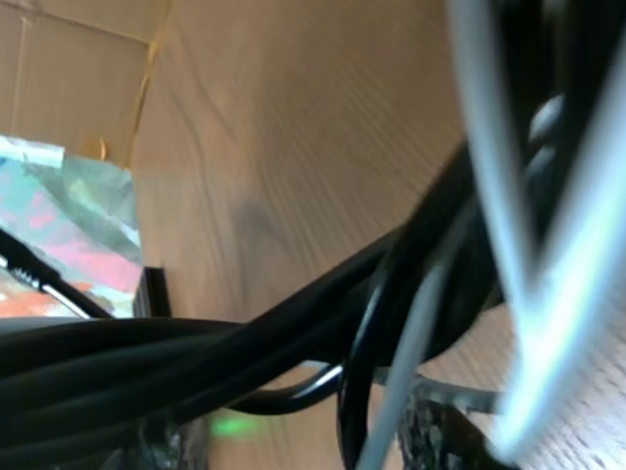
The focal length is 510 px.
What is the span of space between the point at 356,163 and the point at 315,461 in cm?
14.8

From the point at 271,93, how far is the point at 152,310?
0.267 m

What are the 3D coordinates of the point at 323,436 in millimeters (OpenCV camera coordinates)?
(5, 98, 246)

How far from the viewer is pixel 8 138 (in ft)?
2.524

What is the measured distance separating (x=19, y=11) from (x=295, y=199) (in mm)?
607

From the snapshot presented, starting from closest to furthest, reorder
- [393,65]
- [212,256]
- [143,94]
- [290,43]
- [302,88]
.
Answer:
1. [393,65]
2. [302,88]
3. [290,43]
4. [212,256]
5. [143,94]

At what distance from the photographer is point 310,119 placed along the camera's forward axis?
30.0cm

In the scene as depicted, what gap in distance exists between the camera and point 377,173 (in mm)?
236

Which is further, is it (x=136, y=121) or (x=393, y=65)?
(x=136, y=121)

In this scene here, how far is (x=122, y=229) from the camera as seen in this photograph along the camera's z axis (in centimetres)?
94.6

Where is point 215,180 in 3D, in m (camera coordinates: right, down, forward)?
(-0.085, -0.047, 0.438)

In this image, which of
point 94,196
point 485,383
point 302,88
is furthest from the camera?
point 94,196

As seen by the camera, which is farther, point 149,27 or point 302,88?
point 149,27

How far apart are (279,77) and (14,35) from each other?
0.548 metres

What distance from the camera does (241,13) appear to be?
1.427 feet

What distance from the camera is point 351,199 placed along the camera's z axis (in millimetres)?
252

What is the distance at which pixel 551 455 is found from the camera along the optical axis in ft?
0.477

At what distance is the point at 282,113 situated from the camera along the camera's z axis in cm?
33.7

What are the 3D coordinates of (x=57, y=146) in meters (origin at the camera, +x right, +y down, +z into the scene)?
(-0.415, -0.143, 0.803)

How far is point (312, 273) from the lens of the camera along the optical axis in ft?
0.903

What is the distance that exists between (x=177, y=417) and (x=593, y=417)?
0.115m

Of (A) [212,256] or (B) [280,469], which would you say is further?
(A) [212,256]

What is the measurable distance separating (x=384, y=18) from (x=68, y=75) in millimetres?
654
